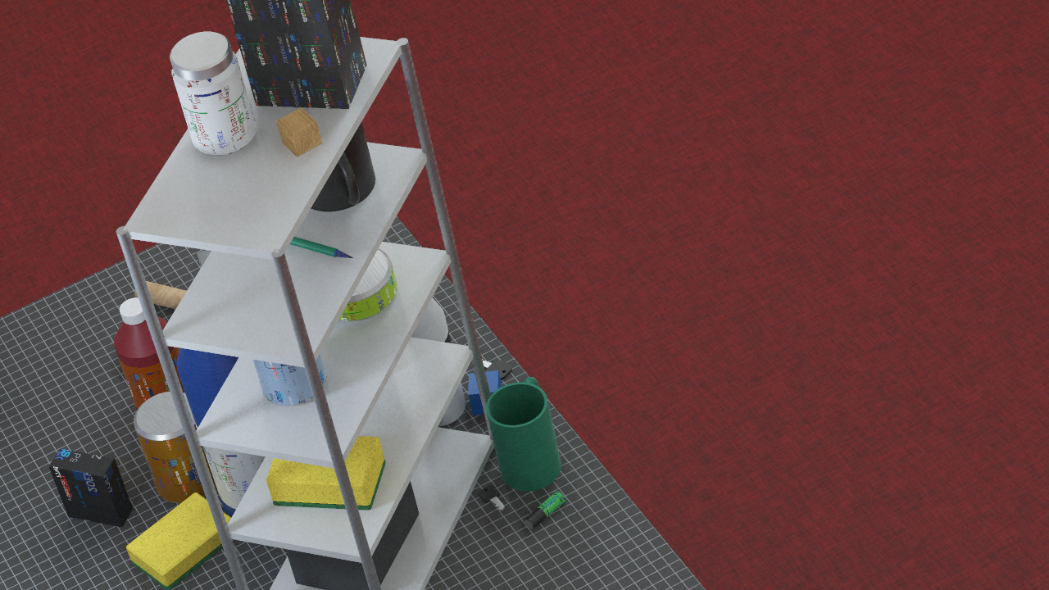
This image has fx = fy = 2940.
3D distance between the cube at (299, 132) and the key at (498, 366):
66 cm
the jar at (212, 93)/the point at (162, 431) closer to camera:
the jar at (212, 93)
camera range to the key at (498, 366):
333 cm
foreground pick, the point at (347, 106) vs the point at (395, 239):
the point at (347, 106)
the can at (167, 449) vs the cube at (299, 132) nearer camera:
the cube
closer to camera (the point at (283, 194) vs the point at (1020, 366)):
the point at (283, 194)
